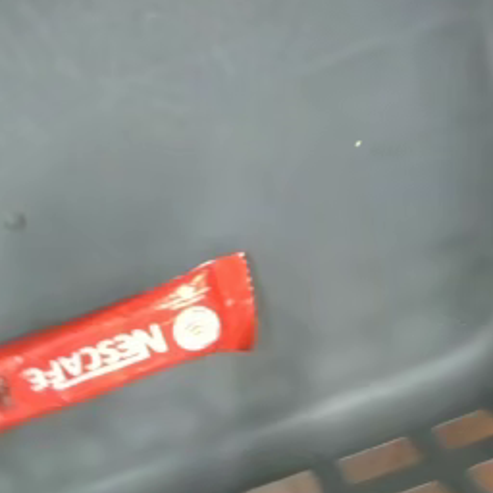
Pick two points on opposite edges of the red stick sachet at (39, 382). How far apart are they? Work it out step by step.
Actual size ≈ 2.8 cm
Edges: (23, 337), (50, 411)
Apparent size = sqrt((50 - 23)^2 + (411 - 337)^2) = 79 px
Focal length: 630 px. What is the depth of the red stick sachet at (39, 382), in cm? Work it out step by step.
Distance = focal length * actual size / apparent size = 630 * 2.8 / 79 = 22.3 cm
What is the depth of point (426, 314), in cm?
22.8
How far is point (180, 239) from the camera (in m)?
0.21
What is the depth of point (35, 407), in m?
0.22
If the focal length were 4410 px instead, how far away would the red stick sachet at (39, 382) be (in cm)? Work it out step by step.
Distance = focal length * actual size / apparent size = 4410 * 2.8 / 79 = 156.3 cm
